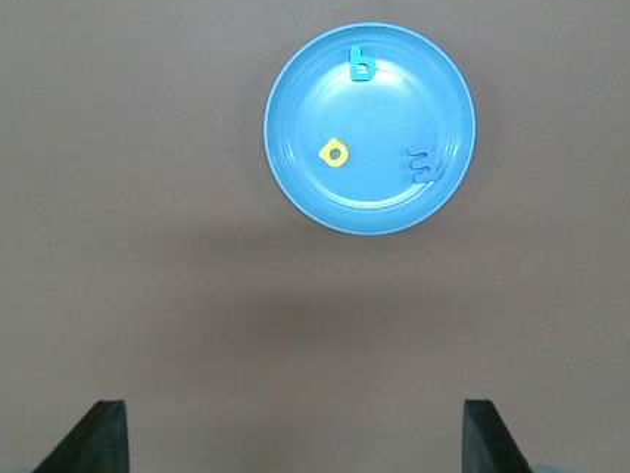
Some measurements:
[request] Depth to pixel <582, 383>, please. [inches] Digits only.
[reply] 23.8
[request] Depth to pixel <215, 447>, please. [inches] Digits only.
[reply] 24.9
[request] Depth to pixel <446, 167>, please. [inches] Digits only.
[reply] 21.2
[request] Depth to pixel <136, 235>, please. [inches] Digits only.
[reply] 22.8
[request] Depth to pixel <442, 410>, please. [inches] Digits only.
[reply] 24.2
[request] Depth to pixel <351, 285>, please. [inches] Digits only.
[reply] 23.0
